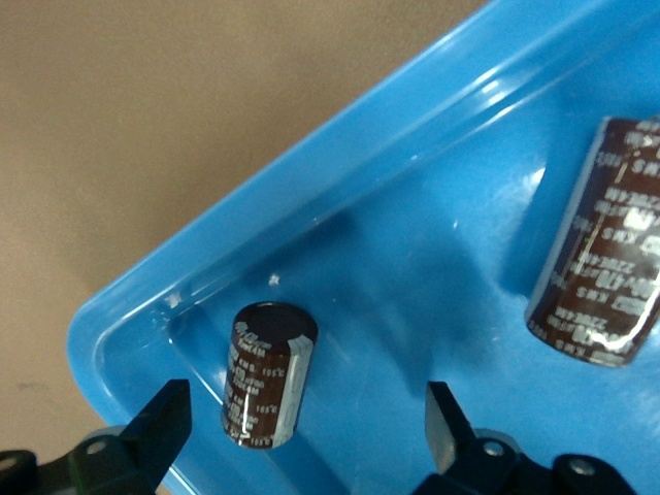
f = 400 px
- fingertips → the brown capacitor @ column 268, row 375: 4cm
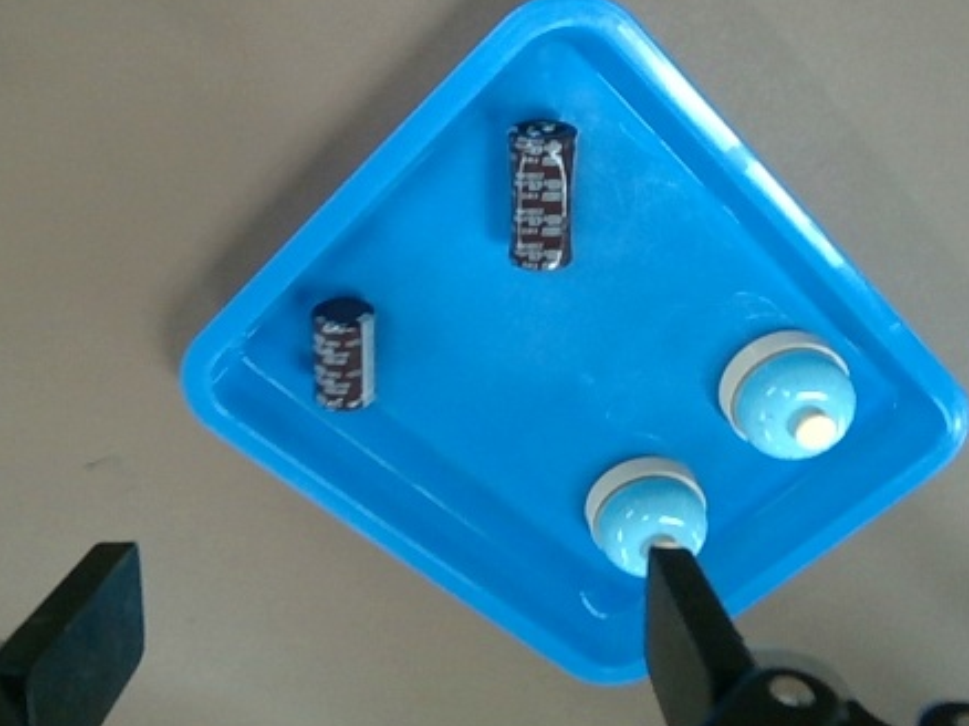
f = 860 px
- fingertips → the tray @ column 463, row 392: 27cm
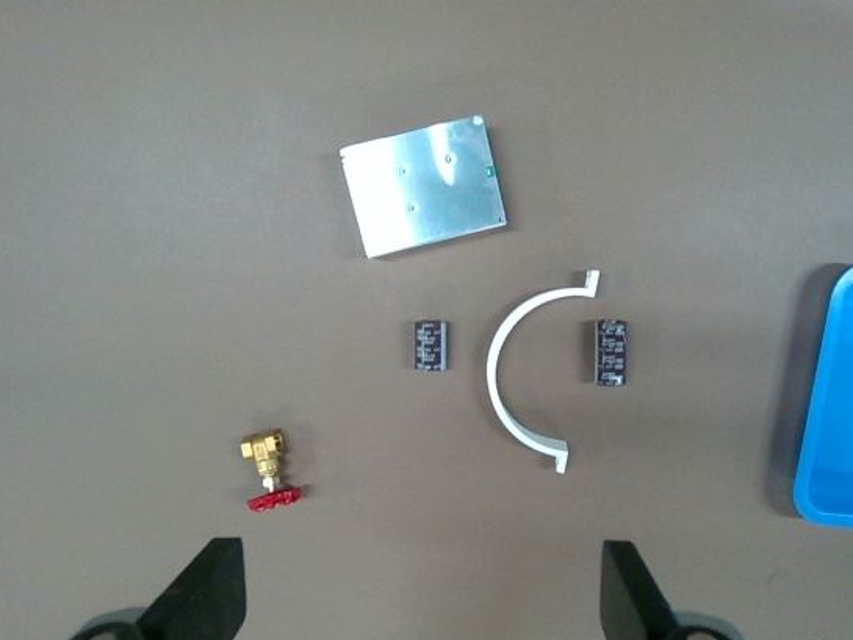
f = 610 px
- fingertips → the capacitors @ column 432, row 343: 41cm
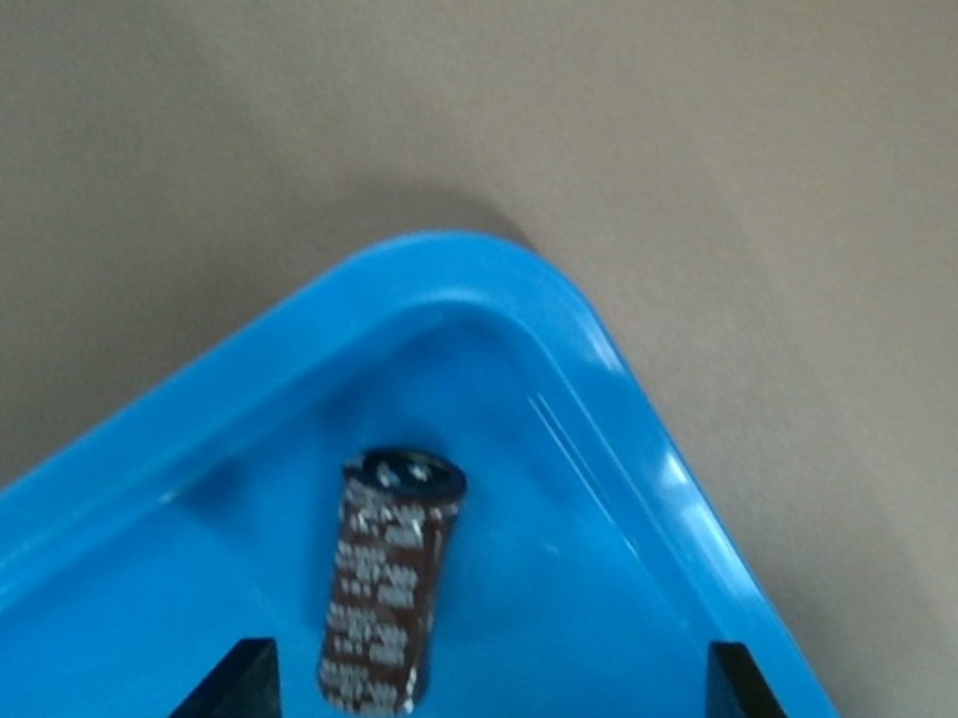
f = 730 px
- fingertips → the dark brown capacitor @ column 389, row 583: 3cm
